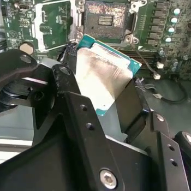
**Question:** What's the range from the camera to the green motherboard at (169, 44)? (Unit: metres)
**Answer:** 0.319

**Question:** Estimate how far from the lens the point at (100, 91) is. (Unit: metres)
**Answer:** 0.153

**Question:** Report the depth value at the point at (136, 171). (Unit: metres)
**Answer:** 0.081

**Question:** How do the point at (56, 69) and the point at (75, 106) compare, which is closer to the camera?
**Answer:** point at (75, 106)

**Question:** So how far away from us is the point at (189, 126) in this picture? (Unit: metres)
**Answer:** 0.280

**Question:** How far is the point at (189, 126) located from the green motherboard at (169, 44)? (Unit: metres)
**Answer:** 0.122

**Question:** How far into the scene is the point at (95, 170), counting from the camera? (Unit: metres)
**Answer:** 0.063

**Question:** is the point at (35, 76) closer than 0.19 metres to the camera
Write 1 for yes and 0 for no.
**Answer:** 1

